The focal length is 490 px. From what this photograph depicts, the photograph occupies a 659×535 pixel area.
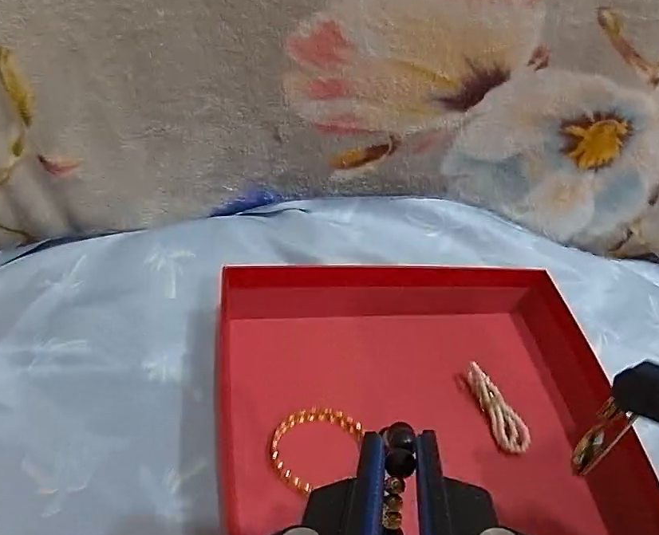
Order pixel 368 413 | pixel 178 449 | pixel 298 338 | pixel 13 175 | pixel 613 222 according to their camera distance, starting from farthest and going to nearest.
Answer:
pixel 613 222 > pixel 13 175 > pixel 298 338 > pixel 368 413 > pixel 178 449

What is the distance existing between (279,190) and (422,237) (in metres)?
0.127

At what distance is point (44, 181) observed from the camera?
1.219 ft

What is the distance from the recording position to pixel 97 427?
0.905ft

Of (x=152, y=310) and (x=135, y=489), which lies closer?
(x=135, y=489)

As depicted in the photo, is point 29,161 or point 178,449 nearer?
point 178,449

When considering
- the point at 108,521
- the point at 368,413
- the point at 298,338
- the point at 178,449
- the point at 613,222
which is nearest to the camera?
the point at 108,521

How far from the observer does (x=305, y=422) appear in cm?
28.9

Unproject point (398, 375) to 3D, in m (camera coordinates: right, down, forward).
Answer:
(0.046, 0.073, 0.325)

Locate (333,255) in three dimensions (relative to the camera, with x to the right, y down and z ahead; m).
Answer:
(0.003, -0.009, 0.383)

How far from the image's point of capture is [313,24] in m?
0.307

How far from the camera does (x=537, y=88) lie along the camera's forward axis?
0.341 metres

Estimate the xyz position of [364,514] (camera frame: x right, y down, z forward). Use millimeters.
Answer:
(5, 46, 83)

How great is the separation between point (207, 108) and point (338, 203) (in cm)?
13.3

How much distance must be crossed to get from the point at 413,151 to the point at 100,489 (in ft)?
1.091

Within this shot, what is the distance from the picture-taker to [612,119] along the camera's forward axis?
349 mm

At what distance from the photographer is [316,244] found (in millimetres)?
390

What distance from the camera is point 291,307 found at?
34.4cm

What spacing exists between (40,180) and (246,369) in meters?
0.252

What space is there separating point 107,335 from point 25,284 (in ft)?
0.340

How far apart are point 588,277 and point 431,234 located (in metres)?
0.155

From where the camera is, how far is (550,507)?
25.6cm

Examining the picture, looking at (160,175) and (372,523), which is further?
(160,175)
